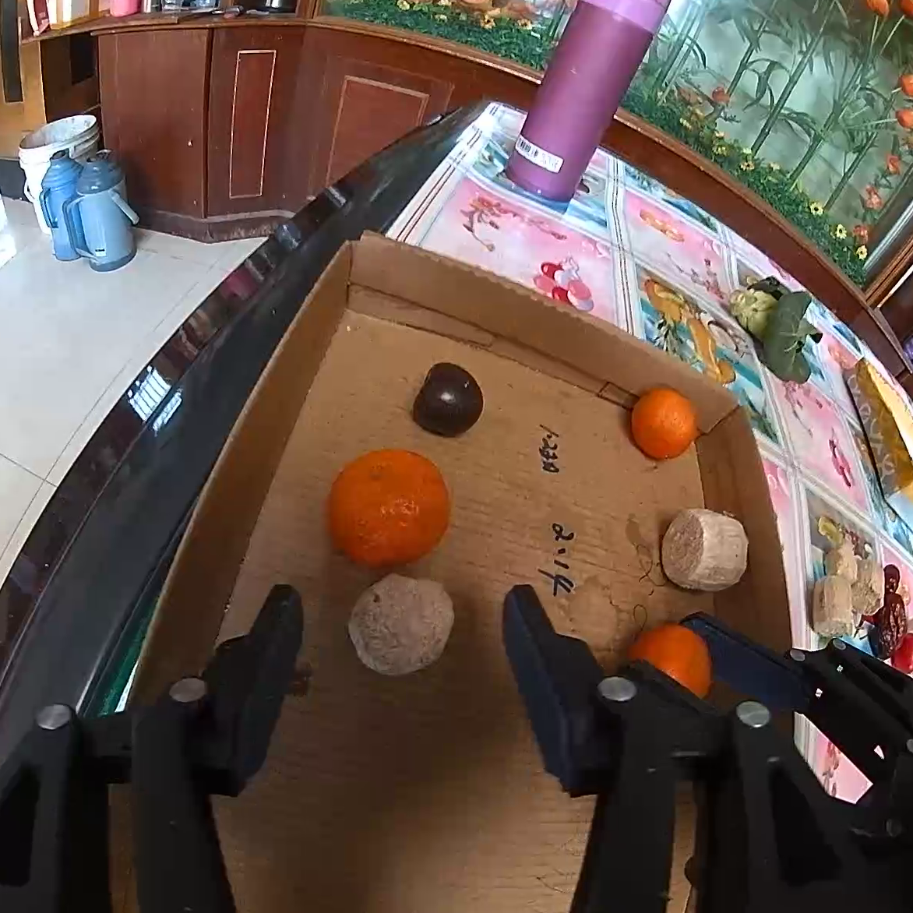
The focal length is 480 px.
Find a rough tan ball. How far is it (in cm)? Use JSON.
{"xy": [400, 625], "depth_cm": 11.6}
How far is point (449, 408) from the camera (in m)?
0.17
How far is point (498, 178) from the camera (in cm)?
32.9
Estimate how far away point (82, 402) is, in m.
0.93
